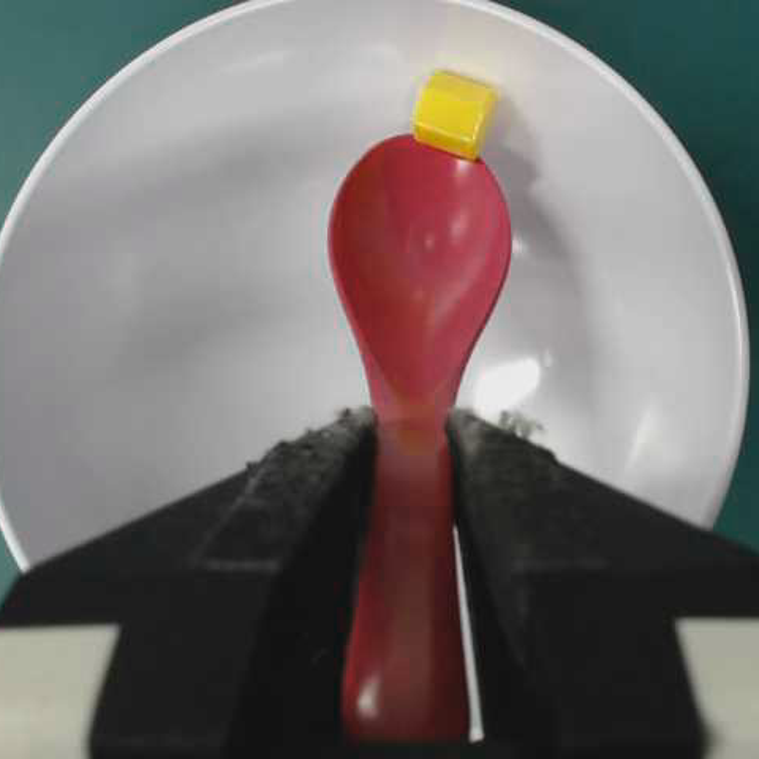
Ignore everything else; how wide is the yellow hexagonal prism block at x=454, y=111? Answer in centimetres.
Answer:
around 1.4 centimetres
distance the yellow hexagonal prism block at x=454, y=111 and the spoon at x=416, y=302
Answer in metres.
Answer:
around 0.041 metres
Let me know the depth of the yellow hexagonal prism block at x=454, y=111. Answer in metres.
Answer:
around 0.198 metres
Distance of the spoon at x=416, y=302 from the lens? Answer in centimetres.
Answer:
around 18.4 centimetres
